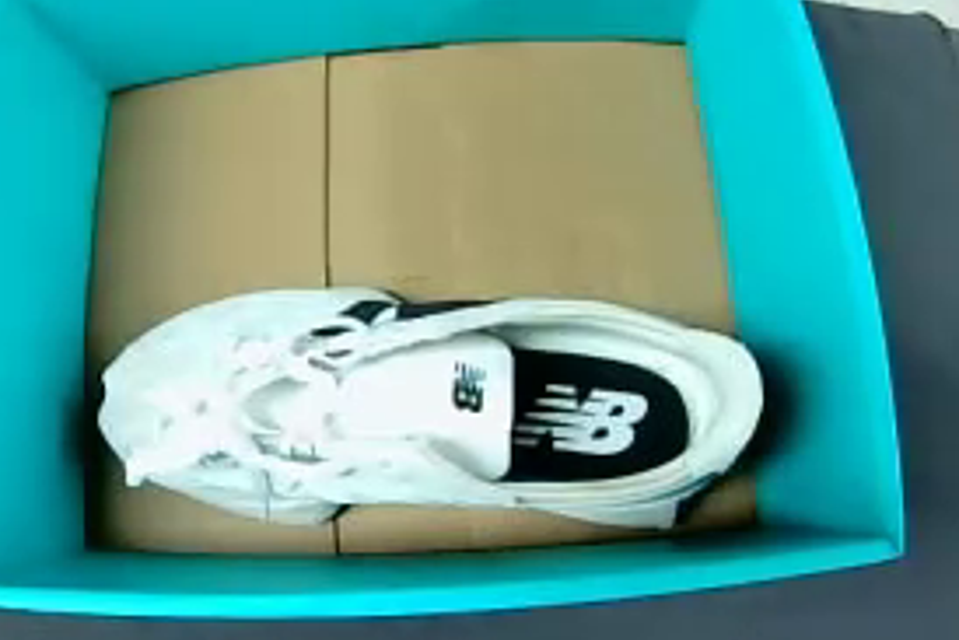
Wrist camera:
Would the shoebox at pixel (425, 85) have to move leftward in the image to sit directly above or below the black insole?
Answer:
no
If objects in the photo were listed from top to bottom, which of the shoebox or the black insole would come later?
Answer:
the black insole
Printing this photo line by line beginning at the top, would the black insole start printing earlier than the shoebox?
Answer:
no
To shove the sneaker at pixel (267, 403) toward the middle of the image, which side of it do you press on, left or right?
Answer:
left
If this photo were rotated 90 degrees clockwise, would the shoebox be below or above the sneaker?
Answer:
below
